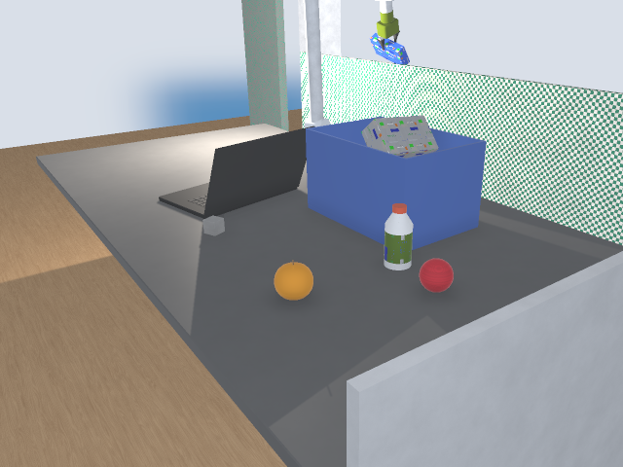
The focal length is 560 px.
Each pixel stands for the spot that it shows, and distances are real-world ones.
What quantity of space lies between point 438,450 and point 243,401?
310 millimetres

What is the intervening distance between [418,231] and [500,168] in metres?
0.656

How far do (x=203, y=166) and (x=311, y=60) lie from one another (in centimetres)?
51.6

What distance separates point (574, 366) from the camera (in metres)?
0.743

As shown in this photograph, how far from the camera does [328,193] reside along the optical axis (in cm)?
143.7

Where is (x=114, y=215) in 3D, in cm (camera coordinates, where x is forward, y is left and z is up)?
(152.2, 52.6, 4.8)

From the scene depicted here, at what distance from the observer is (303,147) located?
5.181 ft

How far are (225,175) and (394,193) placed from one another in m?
0.453

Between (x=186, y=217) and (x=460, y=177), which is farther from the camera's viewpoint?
(x=186, y=217)

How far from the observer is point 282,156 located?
1538 mm

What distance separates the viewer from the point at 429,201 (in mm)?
1247

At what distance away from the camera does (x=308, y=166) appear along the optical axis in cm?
148.8

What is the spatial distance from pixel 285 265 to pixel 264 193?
0.561 m

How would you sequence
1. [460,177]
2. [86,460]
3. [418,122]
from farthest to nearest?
[86,460]
[418,122]
[460,177]

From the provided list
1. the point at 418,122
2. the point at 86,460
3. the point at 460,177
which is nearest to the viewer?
the point at 460,177

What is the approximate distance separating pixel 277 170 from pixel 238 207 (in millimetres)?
152

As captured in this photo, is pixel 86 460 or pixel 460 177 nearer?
pixel 460 177

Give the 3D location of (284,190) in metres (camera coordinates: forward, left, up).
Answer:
(1.648, 0.079, 0.128)

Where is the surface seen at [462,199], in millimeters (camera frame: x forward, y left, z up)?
(1312, -362, 81)

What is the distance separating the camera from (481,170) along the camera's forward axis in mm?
1318

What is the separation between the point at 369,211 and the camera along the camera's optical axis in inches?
51.61

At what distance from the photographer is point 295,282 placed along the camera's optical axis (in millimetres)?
1032

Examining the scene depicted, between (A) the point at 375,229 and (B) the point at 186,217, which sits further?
(B) the point at 186,217
